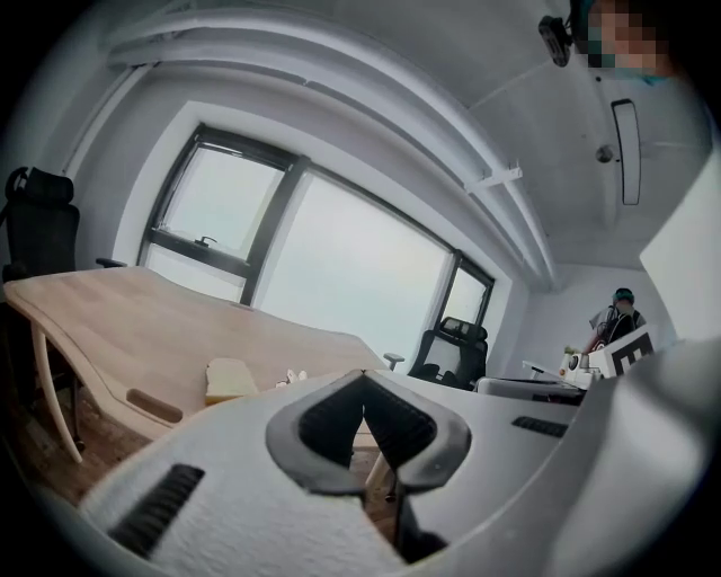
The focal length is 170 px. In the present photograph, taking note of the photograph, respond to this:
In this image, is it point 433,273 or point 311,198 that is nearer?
point 311,198

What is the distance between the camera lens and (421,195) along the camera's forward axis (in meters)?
1.11

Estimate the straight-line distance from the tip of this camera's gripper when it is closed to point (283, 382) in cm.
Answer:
39.0

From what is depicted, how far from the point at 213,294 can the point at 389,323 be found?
1442 millimetres

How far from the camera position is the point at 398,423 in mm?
67

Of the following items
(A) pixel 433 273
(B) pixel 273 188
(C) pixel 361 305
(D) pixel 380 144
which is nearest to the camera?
(D) pixel 380 144

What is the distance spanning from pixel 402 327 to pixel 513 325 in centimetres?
187.3

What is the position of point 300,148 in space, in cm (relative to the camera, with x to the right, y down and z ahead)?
(-41.5, -94.8, 92.9)

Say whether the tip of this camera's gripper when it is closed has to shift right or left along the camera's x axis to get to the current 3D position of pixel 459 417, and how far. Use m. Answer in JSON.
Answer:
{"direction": "right", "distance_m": 0.028}

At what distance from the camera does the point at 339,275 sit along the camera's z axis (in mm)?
1321

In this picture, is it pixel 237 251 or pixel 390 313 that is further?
pixel 390 313

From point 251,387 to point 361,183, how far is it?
4.488 feet

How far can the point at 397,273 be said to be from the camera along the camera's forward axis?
151.5cm

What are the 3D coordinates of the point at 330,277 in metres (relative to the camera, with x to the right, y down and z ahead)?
(-0.237, -0.073, 1.298)

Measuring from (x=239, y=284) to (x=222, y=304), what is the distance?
1.304ft

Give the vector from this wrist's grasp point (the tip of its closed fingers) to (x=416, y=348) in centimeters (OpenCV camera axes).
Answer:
(58.5, 61.2, 161.4)

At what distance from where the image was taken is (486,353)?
1.54 m

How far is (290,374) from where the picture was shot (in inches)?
14.25

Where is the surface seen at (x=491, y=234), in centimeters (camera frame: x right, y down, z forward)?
(137.9, -55.3, 149.7)

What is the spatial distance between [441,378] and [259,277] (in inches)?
58.93

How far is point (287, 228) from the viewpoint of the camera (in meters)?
1.14

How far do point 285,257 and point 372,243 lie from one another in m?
0.70

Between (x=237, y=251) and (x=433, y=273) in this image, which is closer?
(x=237, y=251)

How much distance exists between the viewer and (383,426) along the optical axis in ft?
0.25

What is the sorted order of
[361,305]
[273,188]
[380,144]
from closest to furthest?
1. [380,144]
2. [273,188]
3. [361,305]

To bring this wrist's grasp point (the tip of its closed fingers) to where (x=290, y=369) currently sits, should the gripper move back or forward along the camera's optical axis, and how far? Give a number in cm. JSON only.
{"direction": "forward", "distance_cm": 34.2}

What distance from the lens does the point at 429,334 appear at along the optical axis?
4.506 feet
